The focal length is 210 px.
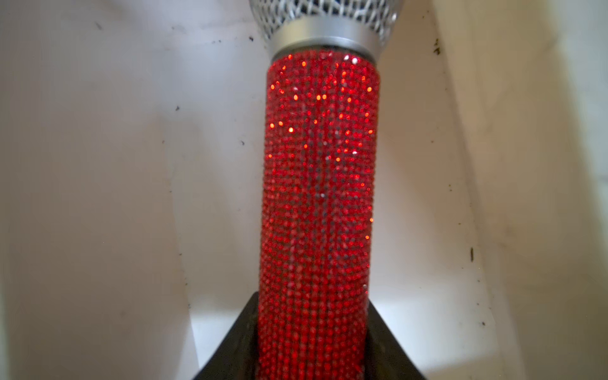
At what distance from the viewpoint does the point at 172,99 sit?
104 millimetres

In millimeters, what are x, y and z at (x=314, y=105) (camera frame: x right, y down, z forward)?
(2, -20, 57)

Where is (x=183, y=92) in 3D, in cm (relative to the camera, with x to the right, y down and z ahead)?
(-6.0, -4.2, 10.4)

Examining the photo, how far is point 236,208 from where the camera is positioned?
110mm

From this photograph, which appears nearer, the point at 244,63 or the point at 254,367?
the point at 254,367

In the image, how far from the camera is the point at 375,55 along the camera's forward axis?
0.064 metres

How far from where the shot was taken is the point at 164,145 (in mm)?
105

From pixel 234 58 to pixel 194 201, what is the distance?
0.232 ft

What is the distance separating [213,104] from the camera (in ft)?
0.347

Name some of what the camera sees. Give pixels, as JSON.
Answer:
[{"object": "microphone", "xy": [317, 184]}]

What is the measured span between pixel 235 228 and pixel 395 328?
0.334ft

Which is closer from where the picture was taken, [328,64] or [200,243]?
[328,64]

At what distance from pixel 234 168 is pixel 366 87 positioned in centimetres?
7.3

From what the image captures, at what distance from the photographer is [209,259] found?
0.375 ft

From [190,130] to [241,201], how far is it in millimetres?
41

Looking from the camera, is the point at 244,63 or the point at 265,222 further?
the point at 244,63

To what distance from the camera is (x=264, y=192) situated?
2.55 inches

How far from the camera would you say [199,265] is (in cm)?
11.5
